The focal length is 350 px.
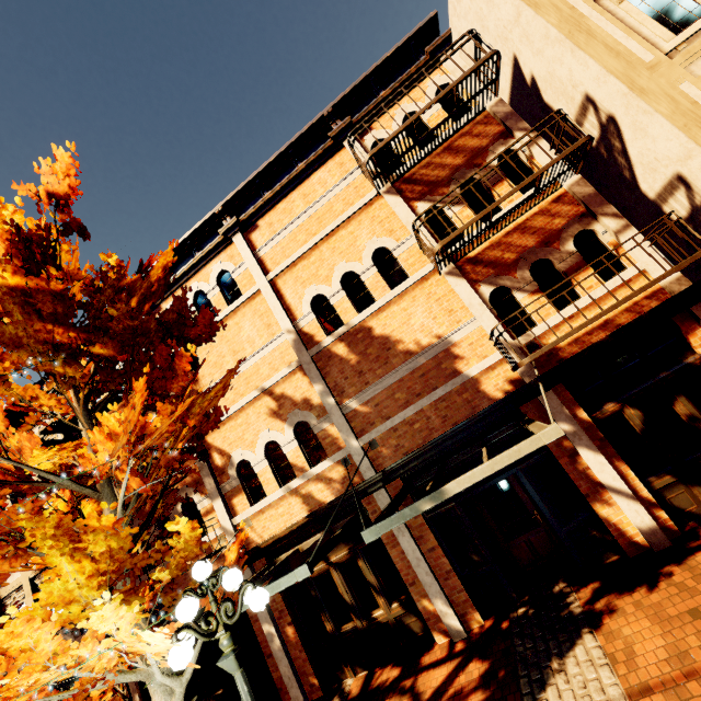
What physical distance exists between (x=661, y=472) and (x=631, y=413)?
112cm

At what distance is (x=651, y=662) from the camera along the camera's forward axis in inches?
167

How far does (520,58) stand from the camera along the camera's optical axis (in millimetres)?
8891

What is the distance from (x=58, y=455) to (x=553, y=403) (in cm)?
937

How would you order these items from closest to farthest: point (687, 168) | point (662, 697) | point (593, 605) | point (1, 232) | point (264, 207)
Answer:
point (662, 697) < point (1, 232) < point (593, 605) < point (687, 168) < point (264, 207)

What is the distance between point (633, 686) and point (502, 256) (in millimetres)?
6952

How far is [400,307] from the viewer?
27.1 ft

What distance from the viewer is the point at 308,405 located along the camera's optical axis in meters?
8.74

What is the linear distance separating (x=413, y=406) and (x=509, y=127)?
6.58 m

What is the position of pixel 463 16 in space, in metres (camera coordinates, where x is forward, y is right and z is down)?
(9.85, 3.19, -9.37)

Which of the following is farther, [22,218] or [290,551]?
[290,551]

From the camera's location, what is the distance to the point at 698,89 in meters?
5.90

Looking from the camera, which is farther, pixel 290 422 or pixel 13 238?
pixel 290 422

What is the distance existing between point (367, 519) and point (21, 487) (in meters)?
6.30

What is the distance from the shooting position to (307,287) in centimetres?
920

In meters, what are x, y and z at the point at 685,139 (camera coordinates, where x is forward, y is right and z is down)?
(6.45, 6.15, -3.88)

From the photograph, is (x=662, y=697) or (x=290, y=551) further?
(x=290, y=551)

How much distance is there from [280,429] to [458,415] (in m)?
4.36

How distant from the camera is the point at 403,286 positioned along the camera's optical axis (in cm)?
823

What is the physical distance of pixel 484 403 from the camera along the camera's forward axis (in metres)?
7.38

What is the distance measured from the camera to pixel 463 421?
23.9 ft

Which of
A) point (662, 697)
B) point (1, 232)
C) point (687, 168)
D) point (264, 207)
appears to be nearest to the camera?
point (662, 697)

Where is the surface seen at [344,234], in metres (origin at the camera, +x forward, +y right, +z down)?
(9.02, -0.16, -2.97)
